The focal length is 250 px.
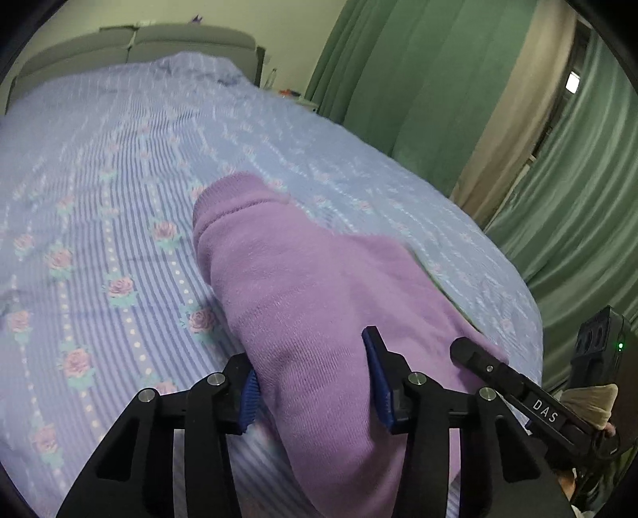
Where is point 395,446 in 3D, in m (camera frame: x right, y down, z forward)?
(0.030, 0.066, 0.071)

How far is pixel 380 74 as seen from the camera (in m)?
1.202

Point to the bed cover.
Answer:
[120, 199]

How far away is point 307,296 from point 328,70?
7.008 ft

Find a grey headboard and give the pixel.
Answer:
(132,44)

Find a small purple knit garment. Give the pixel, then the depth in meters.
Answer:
(287, 279), 0.104 meters

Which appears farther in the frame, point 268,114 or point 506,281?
point 268,114

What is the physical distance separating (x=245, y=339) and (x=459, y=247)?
426 mm

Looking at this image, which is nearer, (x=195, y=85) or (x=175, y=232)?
(x=175, y=232)

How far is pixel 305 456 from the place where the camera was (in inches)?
2.91

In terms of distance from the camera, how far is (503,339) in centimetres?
29.9

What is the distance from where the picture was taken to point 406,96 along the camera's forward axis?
1140 millimetres

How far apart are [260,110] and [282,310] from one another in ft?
2.083

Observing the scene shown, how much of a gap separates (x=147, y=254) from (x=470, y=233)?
581 mm

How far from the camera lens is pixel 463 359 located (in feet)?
0.487

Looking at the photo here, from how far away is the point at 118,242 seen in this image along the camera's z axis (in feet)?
0.495

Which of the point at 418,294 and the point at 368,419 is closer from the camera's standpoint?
the point at 368,419

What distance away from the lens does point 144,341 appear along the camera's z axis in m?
0.121

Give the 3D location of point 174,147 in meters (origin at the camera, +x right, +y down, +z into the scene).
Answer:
(-0.200, -0.174, 0.275)

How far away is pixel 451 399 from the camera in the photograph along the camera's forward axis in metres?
0.065
